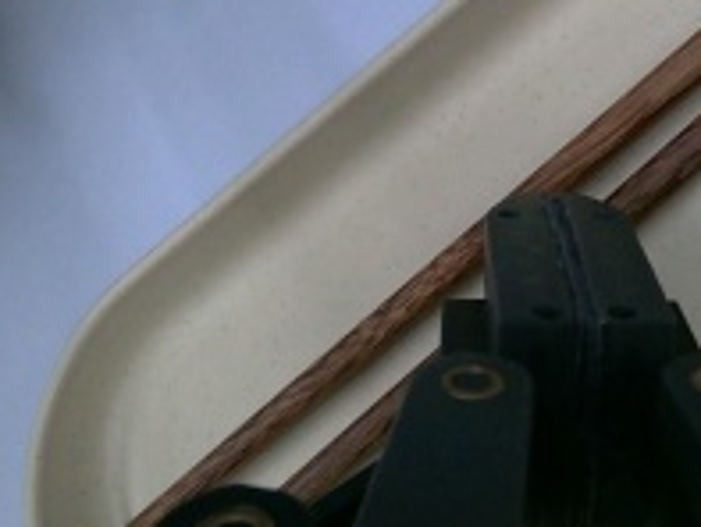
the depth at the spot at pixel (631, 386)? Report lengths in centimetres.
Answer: Approximately 7.0 centimetres.
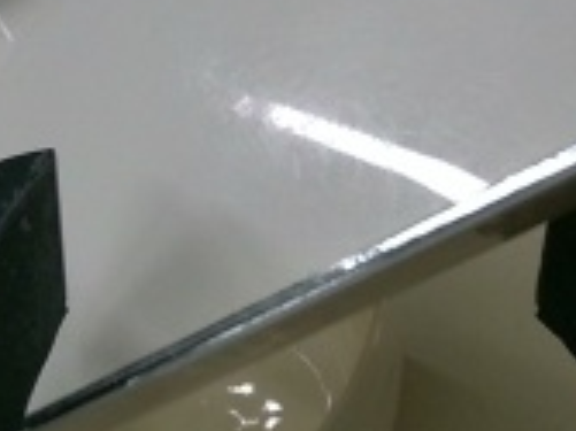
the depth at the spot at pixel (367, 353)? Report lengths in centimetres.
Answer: Approximately 14.5 centimetres.
